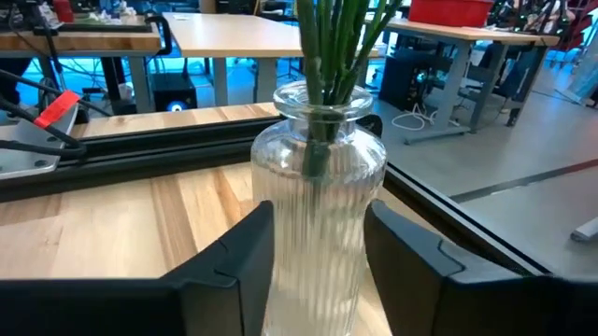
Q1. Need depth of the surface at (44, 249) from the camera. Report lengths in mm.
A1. about 206 millimeters

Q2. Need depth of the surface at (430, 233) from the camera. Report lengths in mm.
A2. about 78 millimeters

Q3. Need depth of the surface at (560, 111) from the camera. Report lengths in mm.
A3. about 3491 millimeters

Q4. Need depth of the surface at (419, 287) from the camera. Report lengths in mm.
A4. about 69 millimeters

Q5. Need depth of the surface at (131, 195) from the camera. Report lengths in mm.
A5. about 267 millimeters

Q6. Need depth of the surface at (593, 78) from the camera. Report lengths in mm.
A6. about 3561 millimeters

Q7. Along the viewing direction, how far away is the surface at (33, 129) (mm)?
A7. about 315 millimeters

